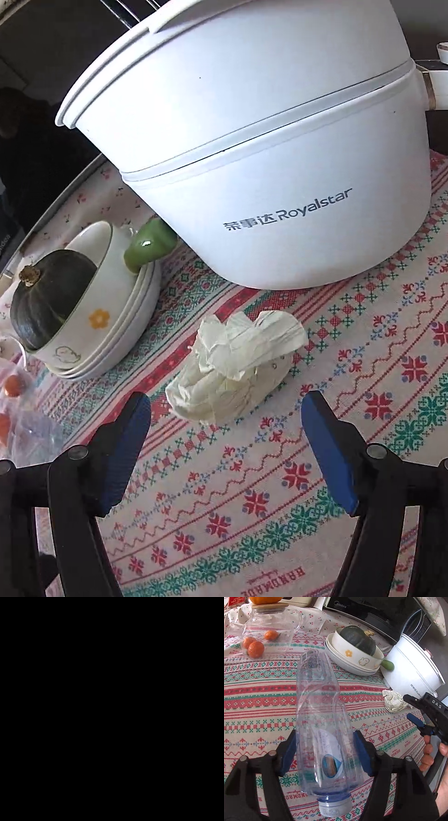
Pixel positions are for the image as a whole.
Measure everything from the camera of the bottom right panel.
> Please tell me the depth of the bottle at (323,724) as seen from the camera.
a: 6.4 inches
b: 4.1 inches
b
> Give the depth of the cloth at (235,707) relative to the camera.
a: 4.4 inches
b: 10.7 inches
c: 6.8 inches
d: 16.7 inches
a
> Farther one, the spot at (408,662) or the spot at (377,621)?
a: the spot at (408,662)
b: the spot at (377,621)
b
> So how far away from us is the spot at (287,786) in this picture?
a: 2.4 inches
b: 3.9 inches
b
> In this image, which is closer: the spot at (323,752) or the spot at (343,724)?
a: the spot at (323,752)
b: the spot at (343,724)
a
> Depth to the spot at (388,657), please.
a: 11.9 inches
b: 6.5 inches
a
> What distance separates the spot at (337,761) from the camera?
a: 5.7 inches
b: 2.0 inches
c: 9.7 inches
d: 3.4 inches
d
